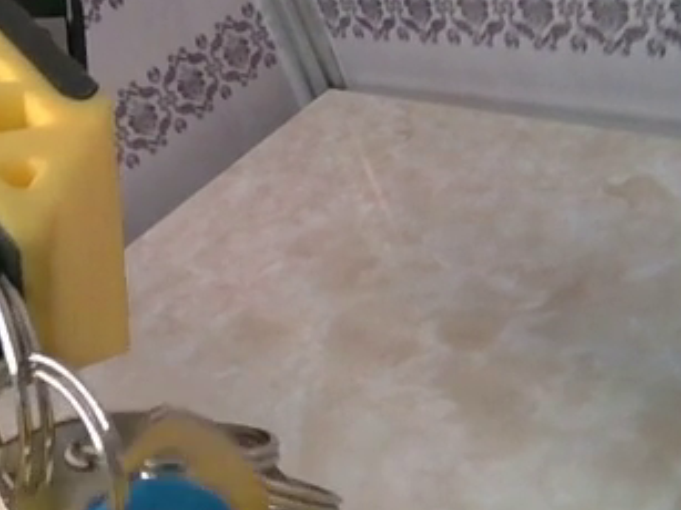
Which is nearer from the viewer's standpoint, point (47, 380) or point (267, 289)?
point (47, 380)

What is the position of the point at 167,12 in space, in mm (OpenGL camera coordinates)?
(-160, 224, -790)

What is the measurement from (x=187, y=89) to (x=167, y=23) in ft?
0.214

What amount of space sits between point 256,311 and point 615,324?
0.783 feet

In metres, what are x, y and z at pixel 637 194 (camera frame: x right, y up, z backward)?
(0.182, 0.038, -0.571)

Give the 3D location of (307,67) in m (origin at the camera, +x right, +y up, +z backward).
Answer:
(-0.035, 0.189, -0.886)

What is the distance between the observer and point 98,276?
9.5cm

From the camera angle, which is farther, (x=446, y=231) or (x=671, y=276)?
(x=446, y=231)

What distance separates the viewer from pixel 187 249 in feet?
2.350

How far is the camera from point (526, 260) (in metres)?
0.557

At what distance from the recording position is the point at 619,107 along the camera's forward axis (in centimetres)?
67.0

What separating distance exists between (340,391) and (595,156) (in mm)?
246

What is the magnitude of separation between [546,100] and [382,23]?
0.171 meters

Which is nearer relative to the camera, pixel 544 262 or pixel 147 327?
pixel 544 262

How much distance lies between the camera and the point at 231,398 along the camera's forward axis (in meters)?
0.547

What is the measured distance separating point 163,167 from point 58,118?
74.0cm

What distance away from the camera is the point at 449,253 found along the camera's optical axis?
23.17 inches

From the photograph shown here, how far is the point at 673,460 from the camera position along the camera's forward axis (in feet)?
1.356

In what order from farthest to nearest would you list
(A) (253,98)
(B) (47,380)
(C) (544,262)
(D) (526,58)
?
(A) (253,98) > (D) (526,58) > (C) (544,262) > (B) (47,380)

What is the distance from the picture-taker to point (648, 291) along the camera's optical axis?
1.648 feet

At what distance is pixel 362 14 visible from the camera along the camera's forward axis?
2.663 ft

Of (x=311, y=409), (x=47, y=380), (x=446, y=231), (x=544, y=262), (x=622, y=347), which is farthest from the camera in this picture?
(x=446, y=231)

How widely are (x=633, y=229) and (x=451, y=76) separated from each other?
0.284m
